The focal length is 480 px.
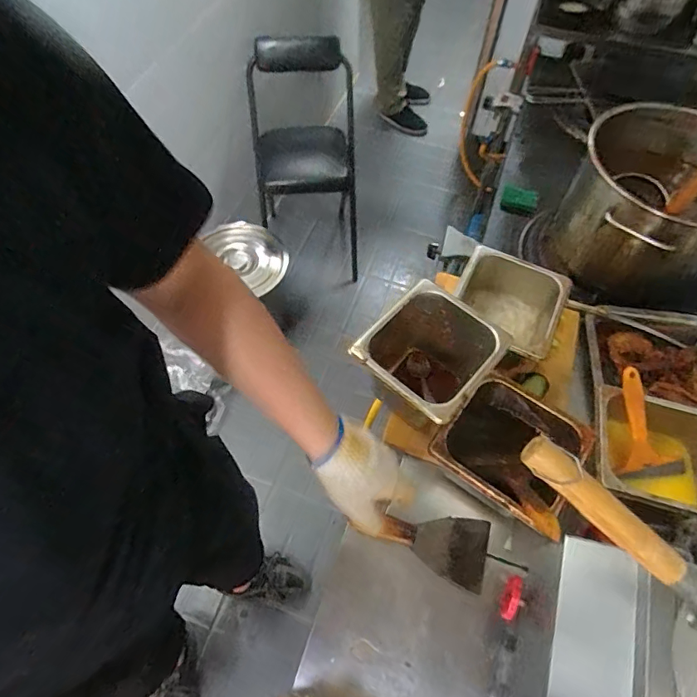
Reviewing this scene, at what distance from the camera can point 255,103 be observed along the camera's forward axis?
154.0cm

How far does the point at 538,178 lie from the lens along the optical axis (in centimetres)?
123.6

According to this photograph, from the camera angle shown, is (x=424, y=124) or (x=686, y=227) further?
(x=424, y=124)

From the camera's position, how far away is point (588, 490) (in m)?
0.37

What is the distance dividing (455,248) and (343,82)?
2.539ft

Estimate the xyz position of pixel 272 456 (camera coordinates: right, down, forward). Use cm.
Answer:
(-23.7, 33.8, 148.8)

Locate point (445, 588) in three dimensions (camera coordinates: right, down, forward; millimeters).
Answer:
(128, 319, 633)

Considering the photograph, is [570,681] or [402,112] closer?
[570,681]

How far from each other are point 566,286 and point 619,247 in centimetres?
14.7

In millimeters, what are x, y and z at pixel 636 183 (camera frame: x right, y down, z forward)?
(491, -281, 812)

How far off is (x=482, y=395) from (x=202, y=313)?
40.5 centimetres

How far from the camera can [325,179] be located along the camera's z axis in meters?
1.42

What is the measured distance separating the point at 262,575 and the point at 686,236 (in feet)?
3.92

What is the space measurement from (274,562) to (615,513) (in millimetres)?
1100

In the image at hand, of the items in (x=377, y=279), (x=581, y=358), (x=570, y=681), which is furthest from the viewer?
(x=377, y=279)

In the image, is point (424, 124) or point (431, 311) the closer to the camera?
point (431, 311)

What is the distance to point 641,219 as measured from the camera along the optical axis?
2.410 ft

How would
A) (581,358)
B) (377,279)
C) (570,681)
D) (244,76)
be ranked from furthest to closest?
(377,279) > (244,76) > (570,681) > (581,358)

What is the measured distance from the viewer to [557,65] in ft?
4.31

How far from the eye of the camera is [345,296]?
5.904ft

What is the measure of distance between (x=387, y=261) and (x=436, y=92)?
106.6 cm

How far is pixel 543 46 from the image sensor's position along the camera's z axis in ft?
4.56

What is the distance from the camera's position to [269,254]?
1506mm
